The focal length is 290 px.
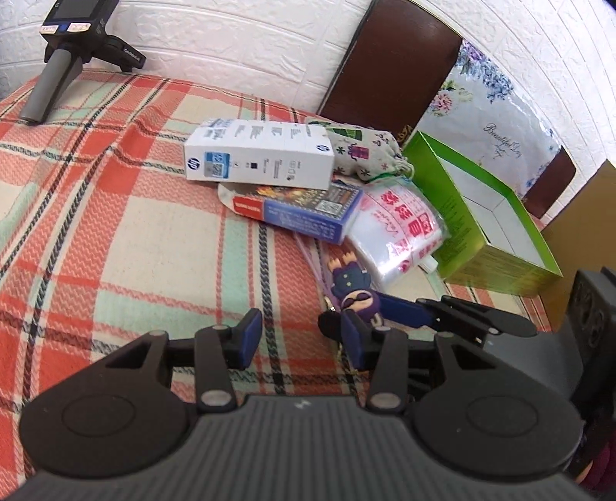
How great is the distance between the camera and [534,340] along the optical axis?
0.129 m

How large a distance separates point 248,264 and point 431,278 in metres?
0.180

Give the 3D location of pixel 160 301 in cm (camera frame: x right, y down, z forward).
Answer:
(-8.1, 3.1, 15.1)

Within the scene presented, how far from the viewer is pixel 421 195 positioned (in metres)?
0.245

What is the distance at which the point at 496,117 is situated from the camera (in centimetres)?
43.0

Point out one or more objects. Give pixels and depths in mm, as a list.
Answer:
- blue box (308,212): 195 mm
- white HP box (262,154): 198 mm
- open green box (462,216): 255 mm
- patterned pouch (362,150): 287 mm
- plaid tablecloth (134,231): 170 mm

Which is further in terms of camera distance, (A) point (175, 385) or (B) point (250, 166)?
(B) point (250, 166)

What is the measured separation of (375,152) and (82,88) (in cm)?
37.2

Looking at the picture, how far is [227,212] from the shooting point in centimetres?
21.4

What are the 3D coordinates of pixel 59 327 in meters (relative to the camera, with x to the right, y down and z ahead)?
(-0.132, 0.044, 0.111)

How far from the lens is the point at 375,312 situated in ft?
0.612

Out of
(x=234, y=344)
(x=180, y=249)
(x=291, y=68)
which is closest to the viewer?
(x=234, y=344)

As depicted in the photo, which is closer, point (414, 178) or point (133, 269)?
point (133, 269)

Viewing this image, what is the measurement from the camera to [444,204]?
28.2cm

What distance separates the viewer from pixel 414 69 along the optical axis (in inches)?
14.39

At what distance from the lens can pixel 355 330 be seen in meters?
0.105

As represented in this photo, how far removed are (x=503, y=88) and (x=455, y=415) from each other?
0.588 metres

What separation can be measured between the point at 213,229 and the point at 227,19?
32.4 cm
